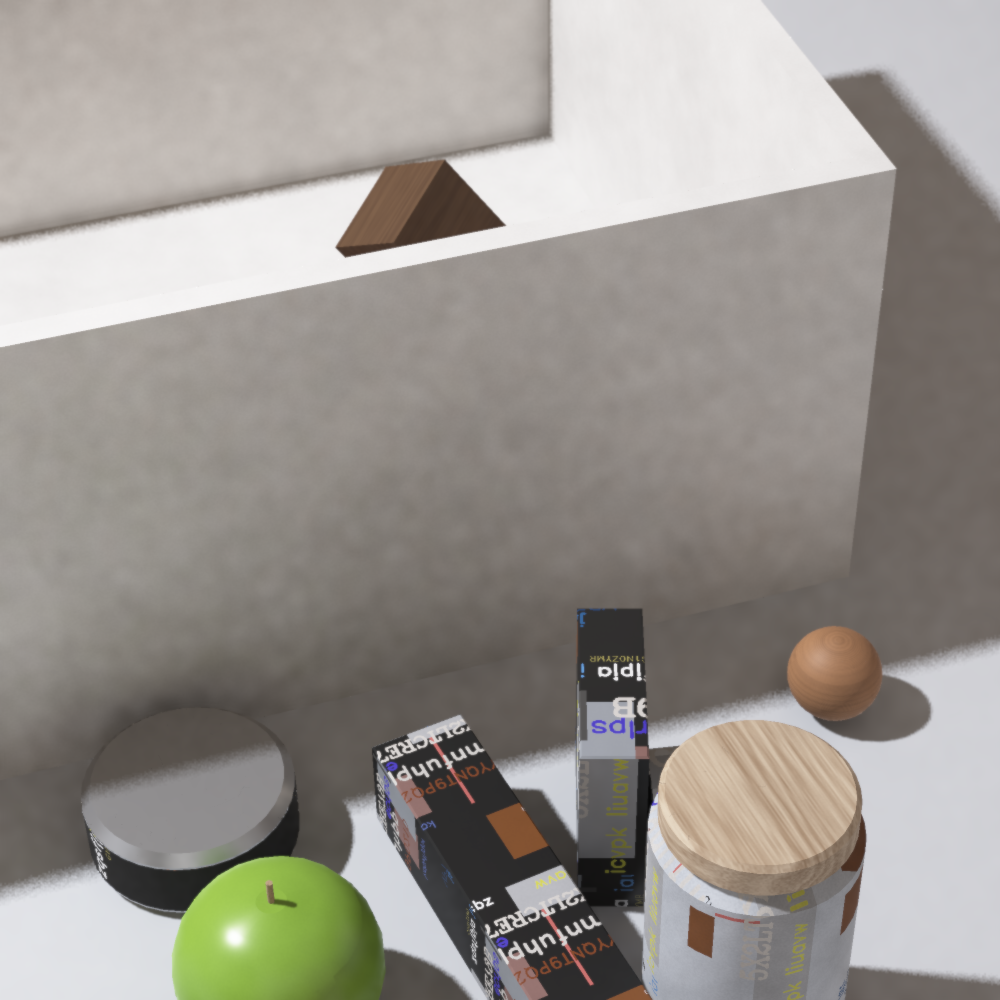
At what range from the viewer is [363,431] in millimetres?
918

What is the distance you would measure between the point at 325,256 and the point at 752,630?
34.8cm

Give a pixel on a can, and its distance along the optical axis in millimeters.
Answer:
(187, 803), 921 millimeters

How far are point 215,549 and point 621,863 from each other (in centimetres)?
20.3

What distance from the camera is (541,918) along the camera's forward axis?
865 mm

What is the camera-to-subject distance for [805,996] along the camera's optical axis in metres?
0.808

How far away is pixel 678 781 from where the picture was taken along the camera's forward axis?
79.0cm

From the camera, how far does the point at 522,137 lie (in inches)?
52.41

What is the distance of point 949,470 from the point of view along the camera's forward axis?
1.117 m

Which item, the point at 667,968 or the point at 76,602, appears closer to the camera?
the point at 667,968

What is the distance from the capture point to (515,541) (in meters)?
0.983

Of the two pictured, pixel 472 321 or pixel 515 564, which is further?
pixel 515 564

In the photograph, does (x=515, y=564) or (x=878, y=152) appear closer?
(x=878, y=152)

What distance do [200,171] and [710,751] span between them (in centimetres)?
59.6

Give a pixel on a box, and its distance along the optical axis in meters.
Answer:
(611, 756), 0.866 meters

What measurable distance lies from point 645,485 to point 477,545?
0.247 feet

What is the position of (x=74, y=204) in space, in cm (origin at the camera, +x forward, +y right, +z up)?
(126.8, -23.0, 16.0)

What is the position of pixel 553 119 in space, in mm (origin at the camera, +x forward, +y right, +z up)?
(1319, 30, 214)

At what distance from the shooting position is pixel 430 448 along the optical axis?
935 mm
